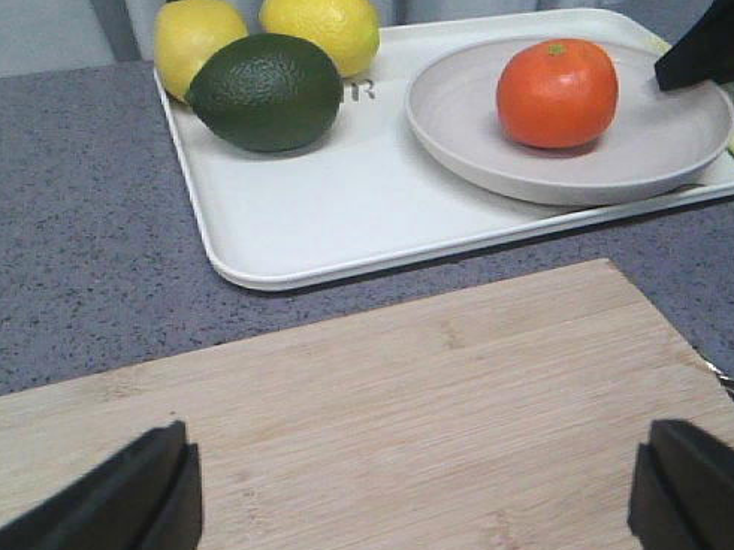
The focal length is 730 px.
Question: lateral offset of the tray at column 362, row 204 from the gripper fingers?
Answer: Left: 0.026 meters

Question: Is the tray at column 362, row 204 still farther away than 0.2 meters along the line the tool tip is pointing?
Answer: Yes

Question: Ignoring left-right and up-down, how far ahead of the fingers along the tool axis is the plate at column 664, row 138?
Answer: Approximately 0.385 meters

Question: How far to the side of the end effector does the plate at column 664, row 138 lie?
Answer: Right: 0.165 meters

Question: What's the sideways correction so the jaws line up with the orange at column 558, row 88?
Answer: Right: 0.084 meters

